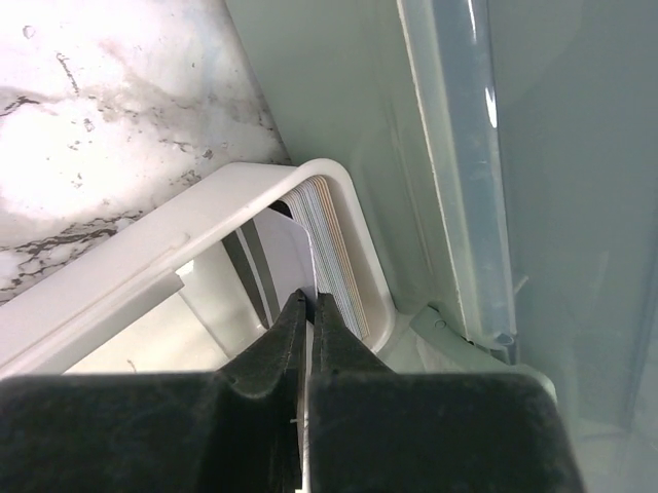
> How far is the pale credit card seen at (288,241) to the box wall seen at (339,92)? Tell me briefly.
roughly 51 millimeters
> How far off is the pale credit card seen at (288,241) from whoever took this picture? Tell me briefly.
The depth is 138 millimeters.
> The box wall seen at (339,92) is how far from the camera? Tell me briefly.
I'd say 127 millimeters.
> Report the point-to-point distance between the point at (179,236) and the point at (313,25). Tell me briefly.
Best guess: 77 millimeters.
